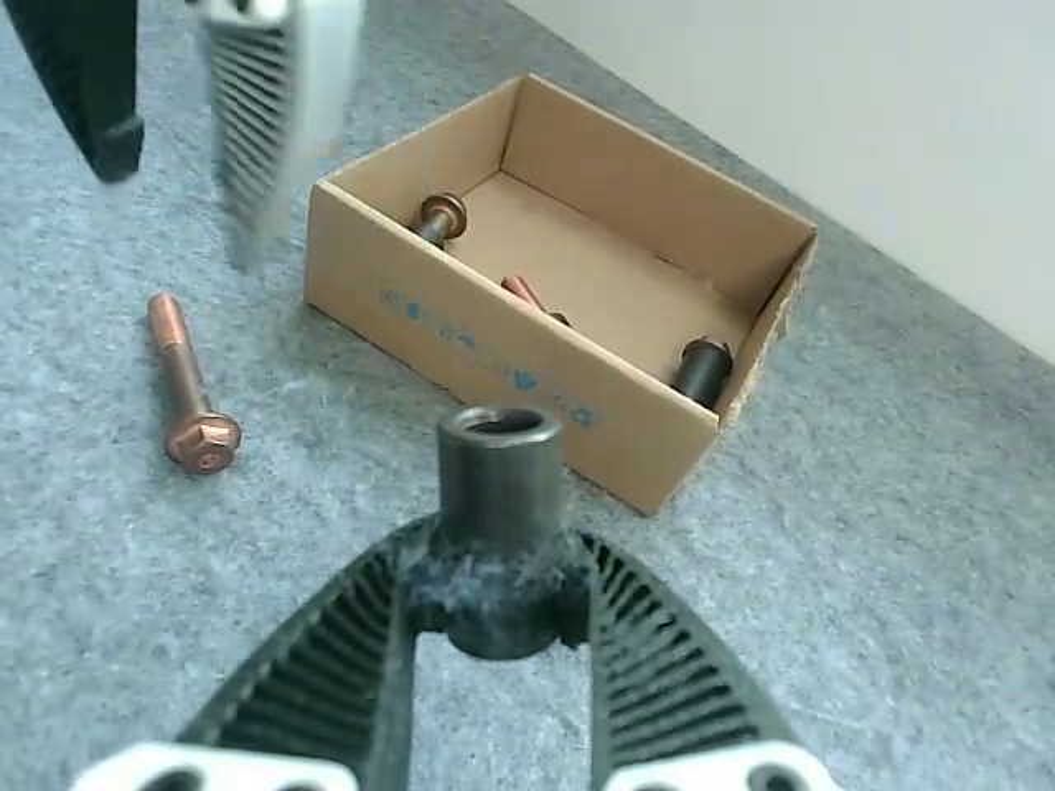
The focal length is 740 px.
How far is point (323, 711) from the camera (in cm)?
8.4
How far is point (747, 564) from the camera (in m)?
0.26
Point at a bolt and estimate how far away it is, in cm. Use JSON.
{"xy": [190, 388], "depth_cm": 22.9}
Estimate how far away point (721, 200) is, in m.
0.33
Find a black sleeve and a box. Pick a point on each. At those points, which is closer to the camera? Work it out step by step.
Black sleeve: at (500, 478), depth ≈ 10.3 cm
Box: at (495, 353), depth ≈ 24.2 cm
Depths: 10.3 < 24.2
Answer: black sleeve
